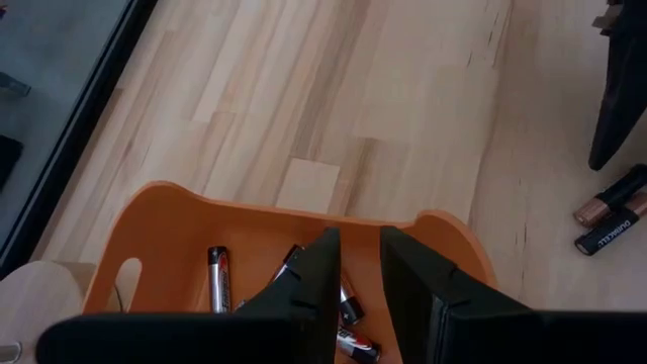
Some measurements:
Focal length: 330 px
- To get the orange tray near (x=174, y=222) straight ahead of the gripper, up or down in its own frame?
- Move the gripper down.
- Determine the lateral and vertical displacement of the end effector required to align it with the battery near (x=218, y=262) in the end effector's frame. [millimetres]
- You'd move 87 millimetres left and 77 millimetres down.
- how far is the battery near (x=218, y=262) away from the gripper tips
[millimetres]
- Approximately 157 millimetres.
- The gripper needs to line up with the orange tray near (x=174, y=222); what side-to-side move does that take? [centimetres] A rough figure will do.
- About 11 centimetres left, I think.
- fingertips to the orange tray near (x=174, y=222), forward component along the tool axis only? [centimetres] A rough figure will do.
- 9 centimetres forward.
